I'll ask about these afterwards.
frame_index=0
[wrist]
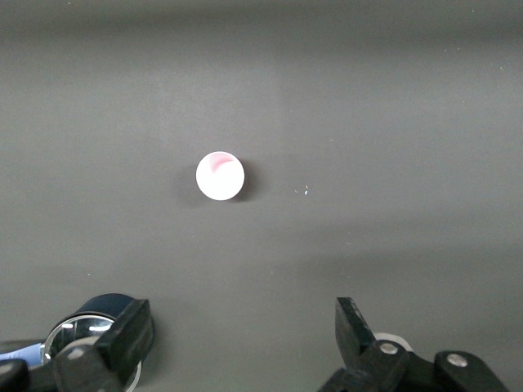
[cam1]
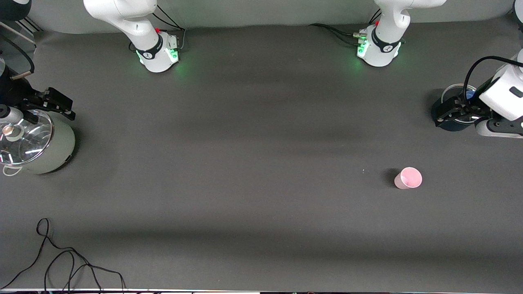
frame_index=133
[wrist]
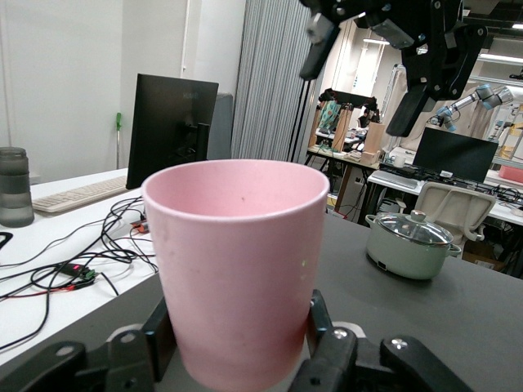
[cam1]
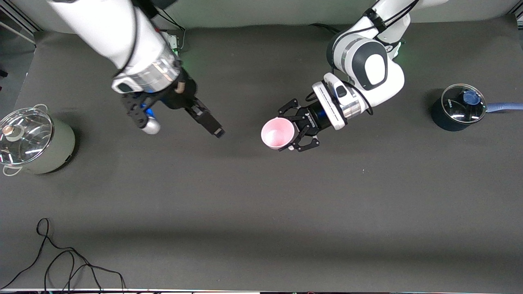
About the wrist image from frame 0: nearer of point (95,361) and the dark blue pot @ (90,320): Point (95,361)
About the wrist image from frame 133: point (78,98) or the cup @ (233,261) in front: The cup @ (233,261)
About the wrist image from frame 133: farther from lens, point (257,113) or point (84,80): Point (257,113)
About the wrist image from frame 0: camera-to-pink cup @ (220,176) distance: 52 centimeters
